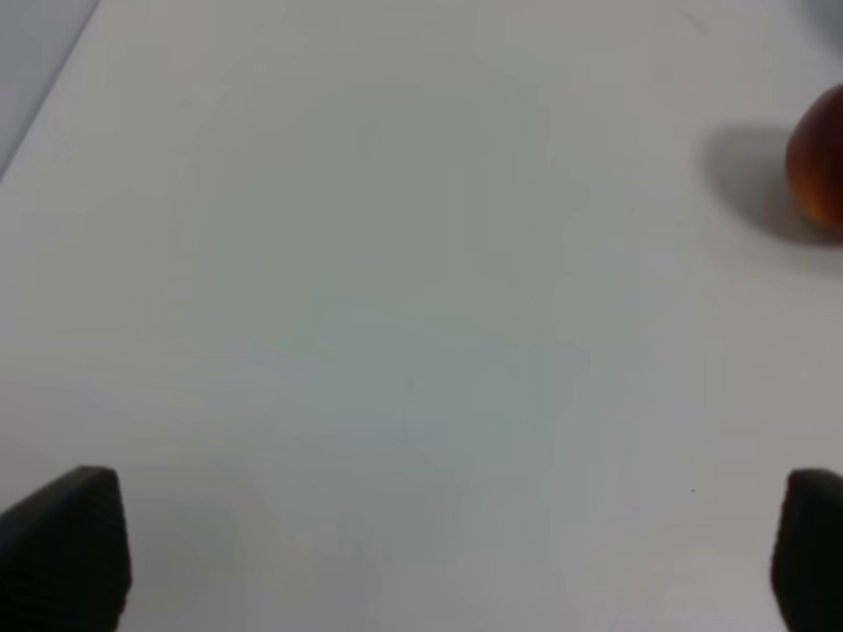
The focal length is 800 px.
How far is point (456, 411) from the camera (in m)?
0.370
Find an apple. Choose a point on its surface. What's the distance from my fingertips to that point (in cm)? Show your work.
Where the fingertips would meet: pixel (450, 515), depth ≈ 12.4 cm
Apple: pixel (819, 171), depth ≈ 39.2 cm
Ahead = object depth - fingertip depth = 39.2 - 12.4 = 26.8 cm
Right of the fingertips ≈ 18.7 cm
Down from the fingertips ≈ -10.3 cm
Total distance = sqrt(ahead^2 + right^2 + down^2) = sqrt(26.8^2 + 18.7^2 + (-10.3)^2) = 34.3 cm
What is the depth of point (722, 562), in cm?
33.8
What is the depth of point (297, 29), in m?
0.494
